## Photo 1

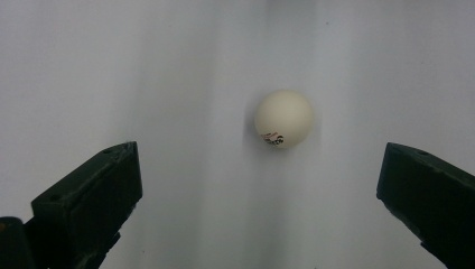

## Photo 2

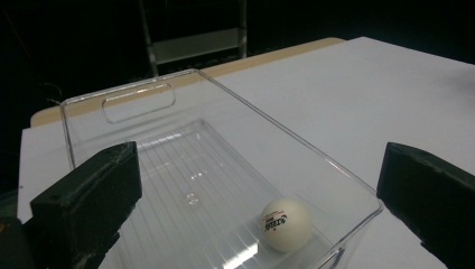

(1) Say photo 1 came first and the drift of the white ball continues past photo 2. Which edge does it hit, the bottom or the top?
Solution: the bottom
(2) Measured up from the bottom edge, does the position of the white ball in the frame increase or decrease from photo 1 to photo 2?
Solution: decrease
